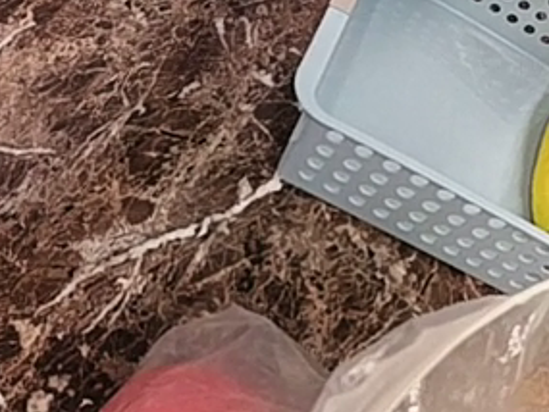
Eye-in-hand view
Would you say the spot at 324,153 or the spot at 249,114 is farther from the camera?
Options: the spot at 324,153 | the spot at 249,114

the spot at 249,114

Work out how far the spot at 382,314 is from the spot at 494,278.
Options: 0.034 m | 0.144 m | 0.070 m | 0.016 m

0.070 m

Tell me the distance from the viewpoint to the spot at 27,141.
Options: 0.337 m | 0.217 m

0.337 m

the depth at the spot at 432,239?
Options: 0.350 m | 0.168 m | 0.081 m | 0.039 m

0.350 m

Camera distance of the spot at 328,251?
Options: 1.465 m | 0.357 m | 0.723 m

0.357 m

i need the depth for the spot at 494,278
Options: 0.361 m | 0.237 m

0.361 m

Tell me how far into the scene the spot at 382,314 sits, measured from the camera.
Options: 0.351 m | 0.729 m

0.351 m

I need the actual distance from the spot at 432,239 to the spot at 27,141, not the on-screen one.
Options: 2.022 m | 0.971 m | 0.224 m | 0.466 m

0.224 m

